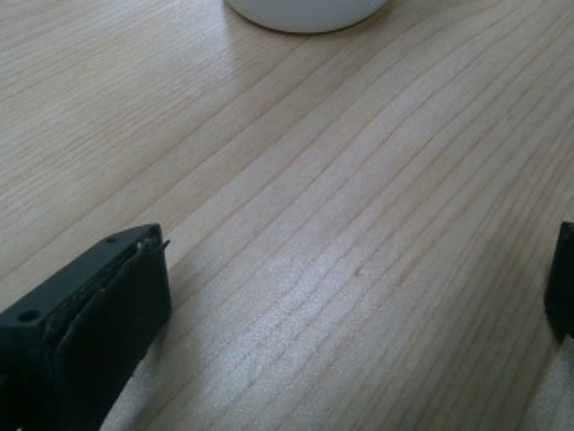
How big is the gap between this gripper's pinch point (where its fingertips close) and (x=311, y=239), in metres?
0.014

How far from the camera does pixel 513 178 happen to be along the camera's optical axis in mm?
108

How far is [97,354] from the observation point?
0.209 feet

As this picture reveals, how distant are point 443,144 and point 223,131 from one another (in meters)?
0.068

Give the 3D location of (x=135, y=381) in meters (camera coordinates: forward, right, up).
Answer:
(0.092, -0.035, -0.038)

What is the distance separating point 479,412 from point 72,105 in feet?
0.481

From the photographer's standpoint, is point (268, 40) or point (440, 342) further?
point (268, 40)

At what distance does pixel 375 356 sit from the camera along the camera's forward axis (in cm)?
9.1

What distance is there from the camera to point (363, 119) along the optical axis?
0.121 meters

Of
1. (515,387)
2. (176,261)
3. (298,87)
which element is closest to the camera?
(515,387)

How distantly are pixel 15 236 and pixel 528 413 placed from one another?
0.451 feet

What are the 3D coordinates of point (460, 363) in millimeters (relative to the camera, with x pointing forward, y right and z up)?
(89, 41, -35)

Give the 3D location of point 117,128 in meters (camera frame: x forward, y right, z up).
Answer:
(0.126, -0.053, 0.027)

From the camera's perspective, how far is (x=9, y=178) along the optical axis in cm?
12.1

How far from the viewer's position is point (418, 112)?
0.121 metres

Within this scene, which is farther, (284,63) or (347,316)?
(284,63)

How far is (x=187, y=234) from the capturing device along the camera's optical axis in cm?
10.9

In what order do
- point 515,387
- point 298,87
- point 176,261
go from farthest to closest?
point 298,87 → point 176,261 → point 515,387

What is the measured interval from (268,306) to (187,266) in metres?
0.024

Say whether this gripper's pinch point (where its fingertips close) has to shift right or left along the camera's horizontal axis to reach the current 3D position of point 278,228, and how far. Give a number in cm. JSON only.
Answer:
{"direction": "left", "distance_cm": 2.0}

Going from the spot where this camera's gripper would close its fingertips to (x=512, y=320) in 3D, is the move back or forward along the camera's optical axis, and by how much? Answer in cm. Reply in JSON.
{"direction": "back", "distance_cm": 2.1}

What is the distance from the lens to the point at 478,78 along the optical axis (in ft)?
0.410

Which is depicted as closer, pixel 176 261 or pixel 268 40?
pixel 176 261

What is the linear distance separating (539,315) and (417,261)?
32 mm

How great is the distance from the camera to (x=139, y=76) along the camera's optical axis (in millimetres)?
135

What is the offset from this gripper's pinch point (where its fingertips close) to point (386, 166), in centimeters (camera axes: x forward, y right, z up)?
(0.1, 1.1, 2.2)

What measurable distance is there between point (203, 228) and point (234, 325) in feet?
0.092
